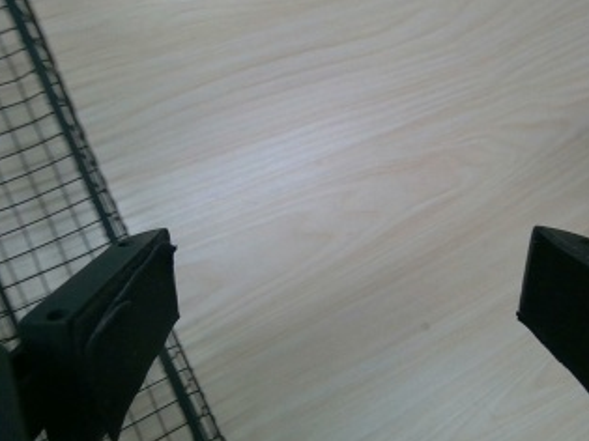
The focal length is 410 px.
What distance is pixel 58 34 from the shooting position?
0.875ft

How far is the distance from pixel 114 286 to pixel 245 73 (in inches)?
9.60

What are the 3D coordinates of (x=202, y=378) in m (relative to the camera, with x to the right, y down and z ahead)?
(-0.057, 0.098, 0.254)

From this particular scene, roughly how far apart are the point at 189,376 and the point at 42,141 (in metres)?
0.173

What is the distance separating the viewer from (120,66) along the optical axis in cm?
27.1

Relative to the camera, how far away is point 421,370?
27.9 centimetres

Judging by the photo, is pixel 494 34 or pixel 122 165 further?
pixel 494 34

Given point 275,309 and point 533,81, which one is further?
point 533,81

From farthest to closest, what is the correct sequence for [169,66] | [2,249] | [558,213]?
[558,213], [169,66], [2,249]

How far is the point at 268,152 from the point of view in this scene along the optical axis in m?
0.282

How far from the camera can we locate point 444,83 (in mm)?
318

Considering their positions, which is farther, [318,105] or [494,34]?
[494,34]

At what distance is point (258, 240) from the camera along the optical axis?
0.891 ft

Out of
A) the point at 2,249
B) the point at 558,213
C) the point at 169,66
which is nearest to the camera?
the point at 2,249

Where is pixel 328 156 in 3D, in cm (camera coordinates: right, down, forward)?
(2.4, -4.6, 29.0)

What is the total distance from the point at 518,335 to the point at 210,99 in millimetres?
282

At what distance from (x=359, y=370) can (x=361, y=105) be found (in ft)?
0.621

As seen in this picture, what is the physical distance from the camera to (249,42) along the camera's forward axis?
0.956ft

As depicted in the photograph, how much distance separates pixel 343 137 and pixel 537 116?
0.570 feet

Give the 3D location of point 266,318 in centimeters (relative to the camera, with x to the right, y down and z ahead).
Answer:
(-1.8, 6.4, 26.5)

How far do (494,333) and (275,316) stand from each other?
164 millimetres

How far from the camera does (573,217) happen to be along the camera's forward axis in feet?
1.056

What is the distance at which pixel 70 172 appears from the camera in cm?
25.7
